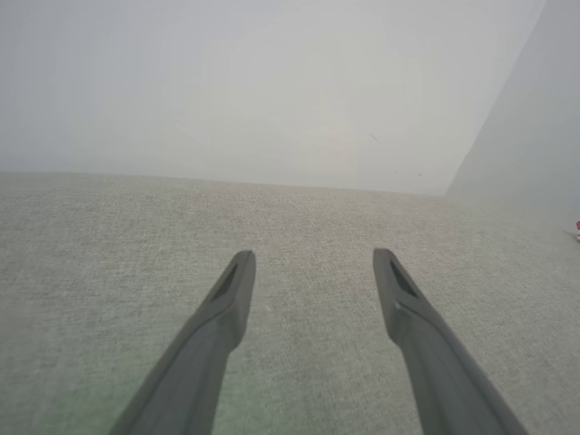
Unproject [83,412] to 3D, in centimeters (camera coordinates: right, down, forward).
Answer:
(-8.2, 7.7, 12.2)

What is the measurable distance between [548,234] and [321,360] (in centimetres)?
31.0

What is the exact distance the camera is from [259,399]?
133mm

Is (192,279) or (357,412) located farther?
(192,279)

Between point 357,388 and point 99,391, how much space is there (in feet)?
0.368

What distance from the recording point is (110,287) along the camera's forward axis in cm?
17.4

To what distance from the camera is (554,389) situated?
146mm

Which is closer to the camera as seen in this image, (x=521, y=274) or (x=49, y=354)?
(x=49, y=354)

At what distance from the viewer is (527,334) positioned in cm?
17.3

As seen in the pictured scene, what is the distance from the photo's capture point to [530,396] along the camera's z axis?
0.467 ft

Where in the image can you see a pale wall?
[205,84]

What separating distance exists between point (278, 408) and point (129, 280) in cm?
11.1

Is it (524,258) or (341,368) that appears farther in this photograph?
(524,258)

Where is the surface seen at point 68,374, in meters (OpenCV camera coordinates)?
(-0.095, 0.068, 0.134)

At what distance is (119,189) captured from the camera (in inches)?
10.46

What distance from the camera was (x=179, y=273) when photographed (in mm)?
187

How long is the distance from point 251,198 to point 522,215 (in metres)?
0.314

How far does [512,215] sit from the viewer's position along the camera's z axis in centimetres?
31.9
